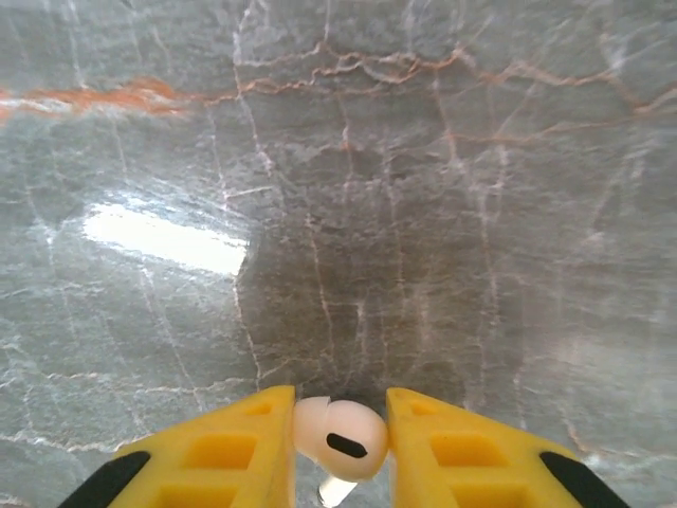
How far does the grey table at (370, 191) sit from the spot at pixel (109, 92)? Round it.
2 inches
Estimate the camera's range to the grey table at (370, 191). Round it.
3 inches
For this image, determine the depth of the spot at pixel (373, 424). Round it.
3 inches
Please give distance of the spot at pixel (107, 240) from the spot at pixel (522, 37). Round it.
3 inches
